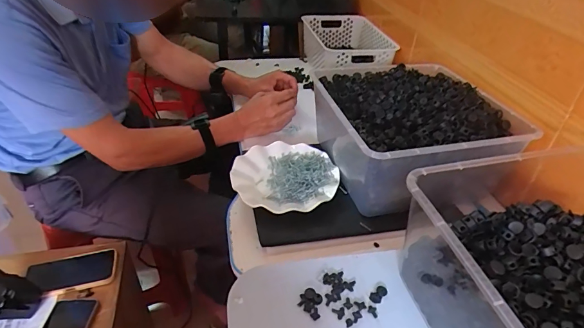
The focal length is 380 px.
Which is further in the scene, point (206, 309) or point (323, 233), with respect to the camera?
point (206, 309)

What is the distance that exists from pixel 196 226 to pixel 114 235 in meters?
0.191

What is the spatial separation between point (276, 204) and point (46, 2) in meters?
0.457

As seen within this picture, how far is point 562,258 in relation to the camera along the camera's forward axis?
42.6 cm

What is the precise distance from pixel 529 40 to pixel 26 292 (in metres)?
0.923

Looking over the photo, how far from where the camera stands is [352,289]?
17.23 inches

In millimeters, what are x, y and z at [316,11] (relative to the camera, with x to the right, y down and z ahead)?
(80, -496, 1221)

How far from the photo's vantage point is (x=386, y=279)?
448 mm

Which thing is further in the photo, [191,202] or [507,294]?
[191,202]

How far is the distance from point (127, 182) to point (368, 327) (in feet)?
1.915

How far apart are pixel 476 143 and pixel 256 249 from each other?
0.354 metres

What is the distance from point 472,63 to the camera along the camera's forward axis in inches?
32.26

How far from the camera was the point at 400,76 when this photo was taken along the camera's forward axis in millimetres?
737

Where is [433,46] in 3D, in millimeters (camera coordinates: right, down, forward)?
(344, -285, 913)

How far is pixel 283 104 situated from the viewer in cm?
76.7

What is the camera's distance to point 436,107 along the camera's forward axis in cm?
63.3

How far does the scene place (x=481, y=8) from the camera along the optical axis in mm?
704

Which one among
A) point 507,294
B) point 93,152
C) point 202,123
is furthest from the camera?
point 202,123

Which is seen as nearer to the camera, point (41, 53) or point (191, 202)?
point (41, 53)

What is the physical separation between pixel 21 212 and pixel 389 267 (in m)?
1.222

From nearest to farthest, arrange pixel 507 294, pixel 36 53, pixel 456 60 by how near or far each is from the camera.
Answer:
pixel 507 294
pixel 36 53
pixel 456 60

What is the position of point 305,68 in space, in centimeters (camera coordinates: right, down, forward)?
(4.2, -28.7, 112.9)

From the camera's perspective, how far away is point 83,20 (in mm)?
660
